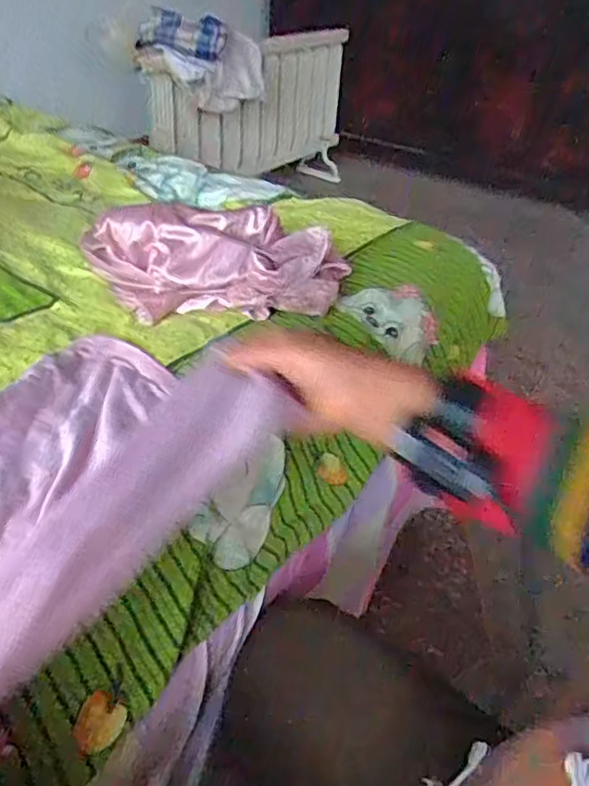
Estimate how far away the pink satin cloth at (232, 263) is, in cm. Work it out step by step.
Endpoints: (93, 268), (344, 260)
True span ≈ 31.2 cm
Span in the image = sqrt((344 - 93)^2 + (268 - 260)^2) = 251 px
Focal length ≈ 600 px
Depth = focal length * true span / span in the image = 600 * 31.2 / 251 = 74.6 cm
